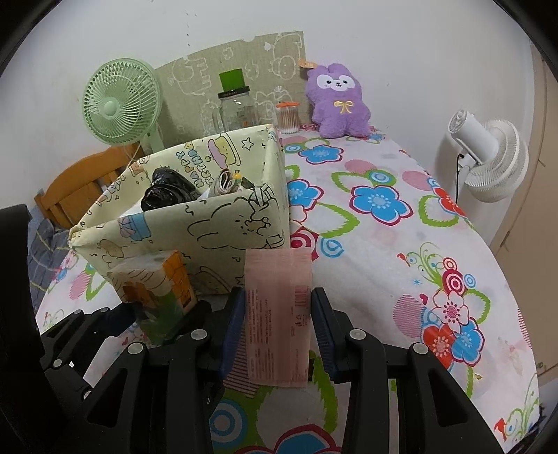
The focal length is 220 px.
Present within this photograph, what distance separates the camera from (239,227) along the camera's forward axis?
122 mm

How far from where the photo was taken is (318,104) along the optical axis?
411 mm

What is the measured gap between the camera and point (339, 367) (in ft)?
0.214

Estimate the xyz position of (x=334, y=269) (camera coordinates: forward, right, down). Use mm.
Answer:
(187, 52, 26)

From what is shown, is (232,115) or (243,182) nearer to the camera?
(243,182)

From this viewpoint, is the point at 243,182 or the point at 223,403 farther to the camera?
the point at 243,182

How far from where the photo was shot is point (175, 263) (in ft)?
0.406

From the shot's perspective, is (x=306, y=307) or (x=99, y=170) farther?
(x=99, y=170)

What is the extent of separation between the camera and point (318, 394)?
4.50 inches

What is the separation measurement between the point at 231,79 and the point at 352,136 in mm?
297

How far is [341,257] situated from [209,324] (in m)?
0.143

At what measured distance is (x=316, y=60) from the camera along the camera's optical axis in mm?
414

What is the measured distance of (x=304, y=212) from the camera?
25.2 centimetres

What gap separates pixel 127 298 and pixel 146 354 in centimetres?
7.8

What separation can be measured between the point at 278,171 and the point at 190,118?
550mm

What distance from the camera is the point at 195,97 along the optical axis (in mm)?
486

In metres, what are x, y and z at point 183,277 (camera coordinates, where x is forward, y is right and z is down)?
(0.131, -0.061, 0.025)

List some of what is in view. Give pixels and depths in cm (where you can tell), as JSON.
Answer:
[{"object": "purple plush", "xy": [338, 101], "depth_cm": 38.7}, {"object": "floral tablecloth", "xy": [384, 251], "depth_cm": 19.0}, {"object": "cotton swab jar", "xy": [288, 117], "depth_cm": 46.2}, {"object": "pink tissue pack", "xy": [277, 314], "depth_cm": 11.6}, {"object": "white fan", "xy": [488, 157]}]
